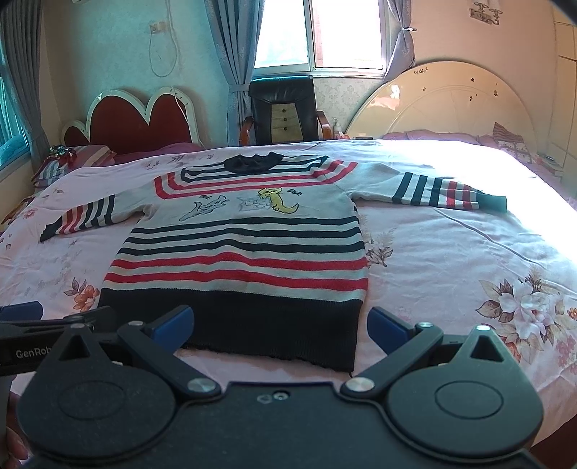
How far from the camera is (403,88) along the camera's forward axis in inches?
62.20

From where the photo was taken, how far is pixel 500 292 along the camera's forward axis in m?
0.301

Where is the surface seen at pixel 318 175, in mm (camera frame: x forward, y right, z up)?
(608, 84, 163)

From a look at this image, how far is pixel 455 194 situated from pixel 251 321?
0.501 m

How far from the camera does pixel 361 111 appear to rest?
175.2 centimetres

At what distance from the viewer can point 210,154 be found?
78.9 cm

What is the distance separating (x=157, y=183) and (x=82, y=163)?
4.742 feet

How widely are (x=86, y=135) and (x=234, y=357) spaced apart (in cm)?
260.6

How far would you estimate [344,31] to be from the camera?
1.442 meters

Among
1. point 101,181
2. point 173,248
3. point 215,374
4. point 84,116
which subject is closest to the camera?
point 215,374

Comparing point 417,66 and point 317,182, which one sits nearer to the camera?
point 317,182

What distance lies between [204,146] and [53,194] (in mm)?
1471

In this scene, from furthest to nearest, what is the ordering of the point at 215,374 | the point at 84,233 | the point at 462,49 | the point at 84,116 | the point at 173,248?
the point at 84,116, the point at 462,49, the point at 84,233, the point at 173,248, the point at 215,374

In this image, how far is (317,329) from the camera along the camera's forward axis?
0.301 metres

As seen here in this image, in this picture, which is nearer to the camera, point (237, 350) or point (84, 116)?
point (237, 350)

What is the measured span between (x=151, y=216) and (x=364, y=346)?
0.493 meters

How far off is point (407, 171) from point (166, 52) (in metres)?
1.985

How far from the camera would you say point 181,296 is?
14.04 inches

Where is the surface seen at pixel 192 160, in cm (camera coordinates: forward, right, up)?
(77.6, -27.9, 26.7)

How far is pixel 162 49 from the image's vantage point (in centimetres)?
150.0

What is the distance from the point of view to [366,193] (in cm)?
51.7

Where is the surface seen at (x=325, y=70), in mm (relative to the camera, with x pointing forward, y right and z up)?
(1643, 310, 1279)

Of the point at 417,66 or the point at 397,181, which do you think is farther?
the point at 417,66
